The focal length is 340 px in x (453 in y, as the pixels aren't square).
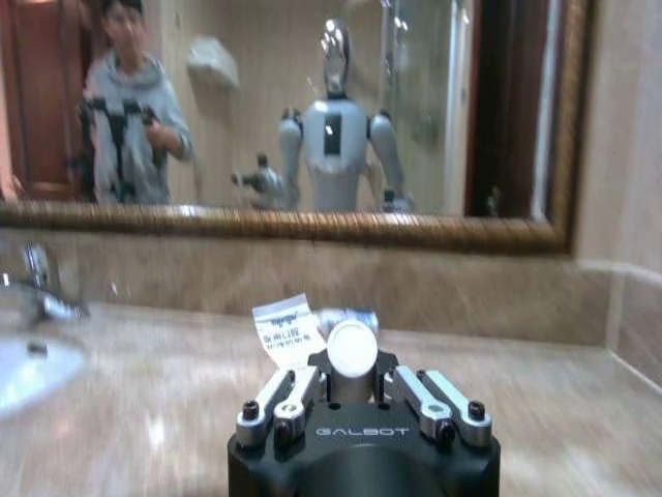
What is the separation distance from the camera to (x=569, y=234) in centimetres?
60.8

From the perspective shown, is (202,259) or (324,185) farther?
(324,185)

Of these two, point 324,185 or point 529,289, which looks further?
point 324,185

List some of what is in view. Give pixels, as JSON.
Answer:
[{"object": "tube", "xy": [349, 349]}]

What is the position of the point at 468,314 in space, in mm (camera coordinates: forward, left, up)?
(648, -261, -85)

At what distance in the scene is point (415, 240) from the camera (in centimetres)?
64.6

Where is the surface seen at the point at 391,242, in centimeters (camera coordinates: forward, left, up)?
(65.8, -11.4, 1.9)

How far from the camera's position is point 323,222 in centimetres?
65.7

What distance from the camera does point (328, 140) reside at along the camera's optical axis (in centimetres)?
134.2

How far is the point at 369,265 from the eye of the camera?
0.67 m

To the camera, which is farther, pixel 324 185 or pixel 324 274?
pixel 324 185

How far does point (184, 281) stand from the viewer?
2.409 feet

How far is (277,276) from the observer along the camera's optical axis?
70.1cm

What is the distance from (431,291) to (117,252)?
0.69 metres

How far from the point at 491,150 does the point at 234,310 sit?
1254mm

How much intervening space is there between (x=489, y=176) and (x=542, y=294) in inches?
37.26

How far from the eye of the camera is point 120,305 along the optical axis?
765 mm

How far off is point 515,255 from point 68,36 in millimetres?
2309
